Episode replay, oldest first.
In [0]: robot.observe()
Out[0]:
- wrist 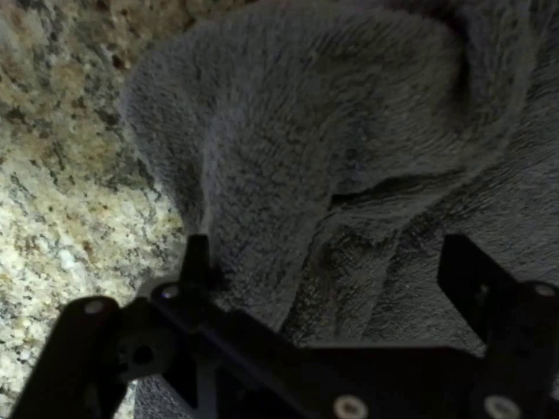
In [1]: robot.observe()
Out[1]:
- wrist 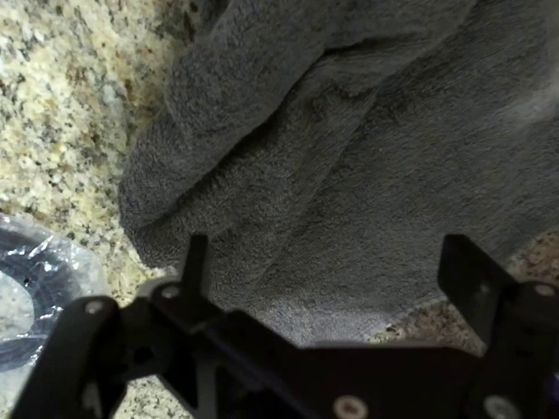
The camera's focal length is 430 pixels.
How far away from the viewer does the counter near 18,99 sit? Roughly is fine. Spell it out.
two hundred sixty-three millimetres
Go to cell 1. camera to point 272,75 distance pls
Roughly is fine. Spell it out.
two hundred twenty-three millimetres
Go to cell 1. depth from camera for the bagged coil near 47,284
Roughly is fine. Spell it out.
two hundred ninety-eight millimetres
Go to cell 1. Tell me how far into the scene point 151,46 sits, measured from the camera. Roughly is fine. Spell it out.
two hundred sixty millimetres
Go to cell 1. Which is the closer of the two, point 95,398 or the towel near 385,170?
point 95,398
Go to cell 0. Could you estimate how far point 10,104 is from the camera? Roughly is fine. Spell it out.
one hundred ninety-three millimetres
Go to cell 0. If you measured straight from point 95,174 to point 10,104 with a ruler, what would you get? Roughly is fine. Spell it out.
fifty millimetres
